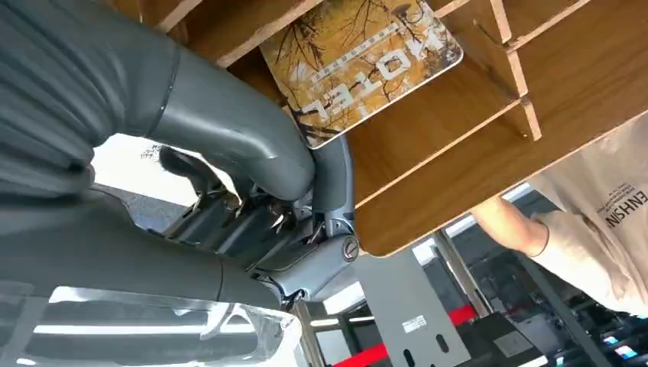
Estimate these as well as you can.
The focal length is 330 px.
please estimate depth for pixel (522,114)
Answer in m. 0.157 metres, roughly.
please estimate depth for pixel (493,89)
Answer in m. 0.161 metres, roughly.
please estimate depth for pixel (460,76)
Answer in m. 0.173 metres, roughly.
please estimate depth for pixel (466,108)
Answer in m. 0.166 metres, roughly.
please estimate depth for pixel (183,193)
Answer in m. 0.257 metres, roughly.
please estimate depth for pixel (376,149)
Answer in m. 0.188 metres, roughly.
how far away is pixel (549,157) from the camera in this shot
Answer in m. Maybe 0.163 metres.
